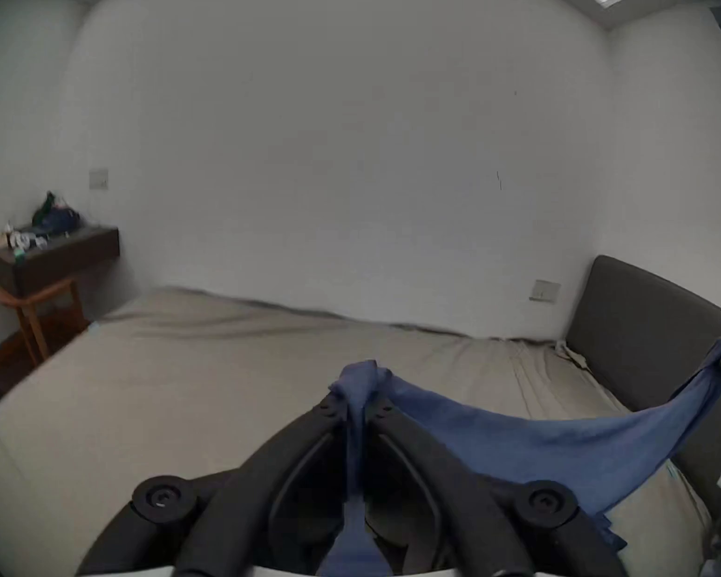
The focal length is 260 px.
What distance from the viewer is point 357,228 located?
3.067ft

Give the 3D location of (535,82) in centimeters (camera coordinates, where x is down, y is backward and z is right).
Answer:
(-84.0, -70.7, 72.6)

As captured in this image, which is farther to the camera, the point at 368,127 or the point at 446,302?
the point at 446,302

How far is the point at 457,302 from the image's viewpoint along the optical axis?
41.16 inches

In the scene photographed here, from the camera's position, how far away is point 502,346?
103.3 centimetres

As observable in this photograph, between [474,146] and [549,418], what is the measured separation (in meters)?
0.954

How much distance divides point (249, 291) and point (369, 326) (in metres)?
0.504

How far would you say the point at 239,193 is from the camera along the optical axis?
2.876ft

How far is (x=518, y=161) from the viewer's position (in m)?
0.838

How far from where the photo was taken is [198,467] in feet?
1.169

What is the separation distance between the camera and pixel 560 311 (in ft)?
3.519

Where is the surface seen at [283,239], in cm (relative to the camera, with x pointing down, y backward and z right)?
(-18.2, -94.4, -28.4)

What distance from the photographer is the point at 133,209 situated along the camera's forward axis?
0.868m

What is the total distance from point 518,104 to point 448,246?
665 millimetres

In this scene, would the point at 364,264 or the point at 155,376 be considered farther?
the point at 364,264

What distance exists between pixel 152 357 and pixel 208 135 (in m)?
0.806

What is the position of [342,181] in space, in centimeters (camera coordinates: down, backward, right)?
(-37.3, -87.3, -6.4)

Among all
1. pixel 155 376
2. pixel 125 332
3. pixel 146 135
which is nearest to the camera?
pixel 155 376

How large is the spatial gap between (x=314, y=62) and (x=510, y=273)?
1.128m

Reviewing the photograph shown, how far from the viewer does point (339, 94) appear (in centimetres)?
76.0

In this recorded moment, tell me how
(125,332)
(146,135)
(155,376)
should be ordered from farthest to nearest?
(146,135) → (125,332) → (155,376)

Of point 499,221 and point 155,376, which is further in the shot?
point 499,221

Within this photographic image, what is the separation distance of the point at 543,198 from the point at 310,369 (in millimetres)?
1092
